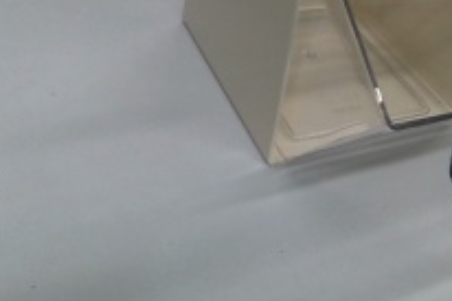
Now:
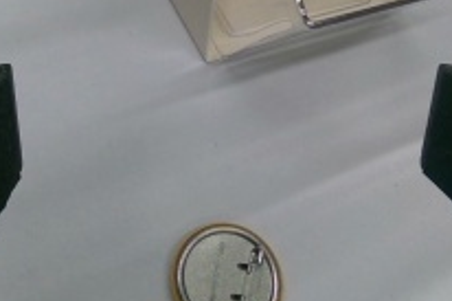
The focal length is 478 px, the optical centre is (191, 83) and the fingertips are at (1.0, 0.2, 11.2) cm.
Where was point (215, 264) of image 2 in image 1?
out of view
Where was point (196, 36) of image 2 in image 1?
[258, 138]
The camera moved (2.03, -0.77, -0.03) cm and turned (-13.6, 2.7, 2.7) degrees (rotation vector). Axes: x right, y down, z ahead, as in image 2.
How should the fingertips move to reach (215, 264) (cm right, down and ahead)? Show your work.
Match in image 1: out of view, so can't triangulate
Estimated depth: about 19.0 cm
Right of the camera = (x - centre x) * depth / focal length = (215 - 191) * 19.0 / 478 = 1.0 cm
Down from the camera = (y - centre y) * depth / focal length = (264 - 83) * 19.0 / 478 = 7.2 cm
From the fingertips = (right, down, depth) - fingertips = (1.0, 7.2, 19.0) - (1.0, 0.2, 11.2) = (0.0, 7.0, 7.8) cm
Is that point where the fingertips would close? no
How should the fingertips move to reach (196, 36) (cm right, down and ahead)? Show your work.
Match in image 1: (258, 138)
Lens distortion: small
With the camera's turn undone = (258, 138) rotated by (13.6, -2.7, -2.7) degrees = (235, 21)
Disparity in x = 235 - 196 = 39 px
Pixels from centre = 235 - 191 = 44 px
Depth = (focal length * move right - pixels from centre * move ahead) / disparity = (478 * 2.03 - 44 * (-0.03)) / 39 = (970.34 - (-1.32)) / 39 = 971.66 / 39 = 24.9 cm
Right of the camera = (x - centre x) * depth / focal length = (196 - 191) * 24.9 / 478 = 0.3 cm
Down from the camera = (y - centre y) * depth / focal length = (36 - 83) * 24.9 / 478 = -2.4 cm
From the fingertips = (right, down, depth) - fingertips = (0.3, -2.4, 24.9) - (1.0, 0.2, 11.2) = (-0.7, -2.6, 13.7) cm
Is that point where the fingertips would close? no
